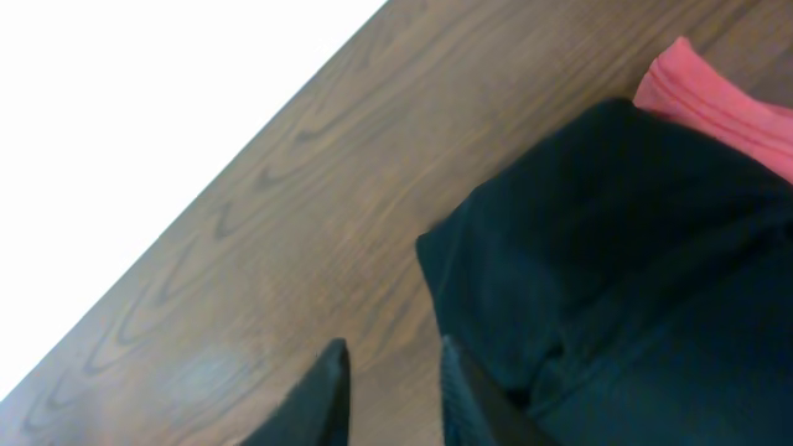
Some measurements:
Relative distance to fingertips: is the cloth at [684, 92] or the black fabric at [607, 262] closer? The black fabric is nearer.
